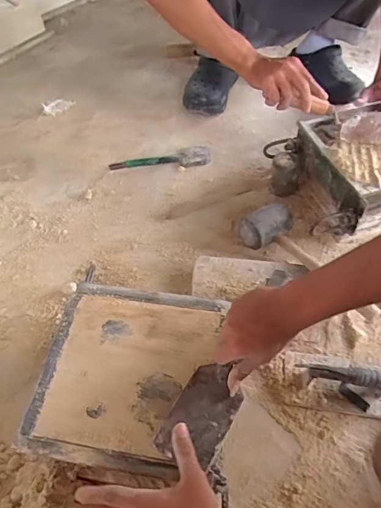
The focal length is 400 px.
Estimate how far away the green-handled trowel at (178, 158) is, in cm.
94.8
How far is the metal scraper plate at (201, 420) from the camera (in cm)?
48.0
